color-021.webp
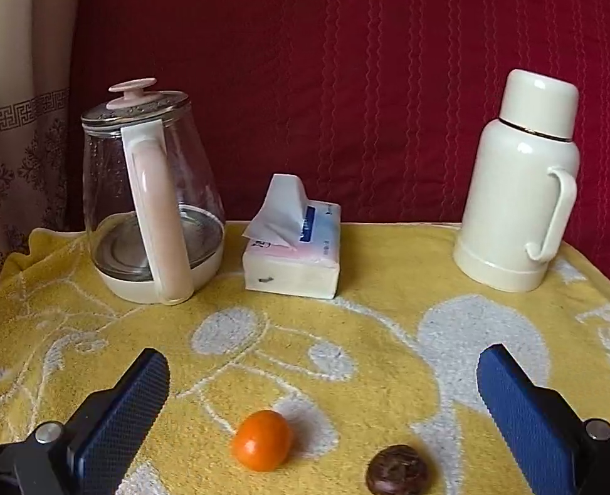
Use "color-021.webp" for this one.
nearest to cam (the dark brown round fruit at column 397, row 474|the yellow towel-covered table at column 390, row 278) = dark brown round fruit
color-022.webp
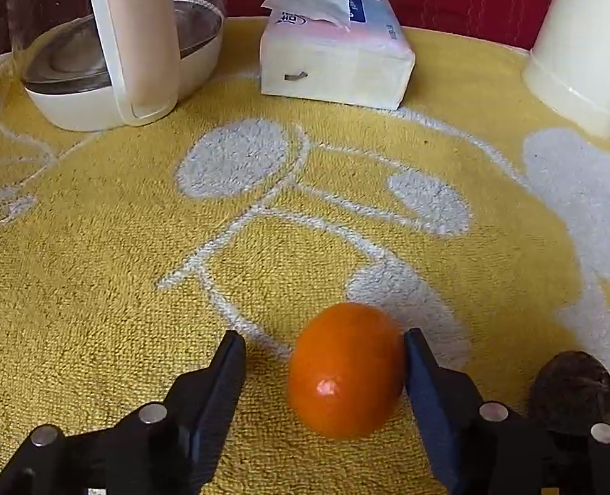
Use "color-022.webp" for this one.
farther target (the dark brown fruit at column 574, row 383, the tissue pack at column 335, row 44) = tissue pack
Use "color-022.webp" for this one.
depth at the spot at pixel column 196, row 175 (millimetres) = 180
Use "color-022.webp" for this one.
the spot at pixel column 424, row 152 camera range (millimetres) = 203
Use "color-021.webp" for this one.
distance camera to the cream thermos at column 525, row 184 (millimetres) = 347
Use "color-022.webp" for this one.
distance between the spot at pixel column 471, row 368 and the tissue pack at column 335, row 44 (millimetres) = 184
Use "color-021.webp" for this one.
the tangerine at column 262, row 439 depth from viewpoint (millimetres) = 213
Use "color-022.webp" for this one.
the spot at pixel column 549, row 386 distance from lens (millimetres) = 112
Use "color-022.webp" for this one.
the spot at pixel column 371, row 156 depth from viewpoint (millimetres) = 197
